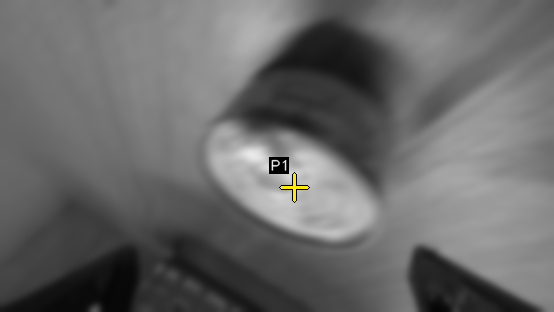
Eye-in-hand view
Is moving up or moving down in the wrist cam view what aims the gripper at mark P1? Up.
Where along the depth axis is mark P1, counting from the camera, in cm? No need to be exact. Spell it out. Ten centimetres.
